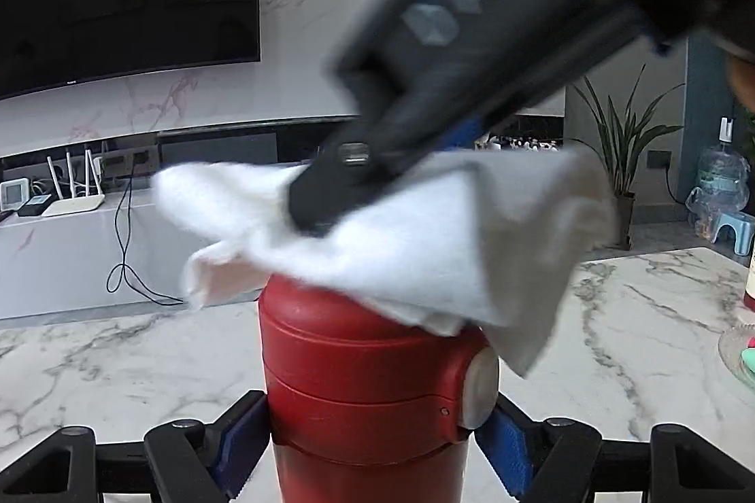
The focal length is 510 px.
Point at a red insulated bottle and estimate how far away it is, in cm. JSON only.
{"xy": [375, 403], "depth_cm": 11.4}
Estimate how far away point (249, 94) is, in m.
1.58
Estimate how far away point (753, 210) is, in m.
2.11
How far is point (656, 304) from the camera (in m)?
0.52
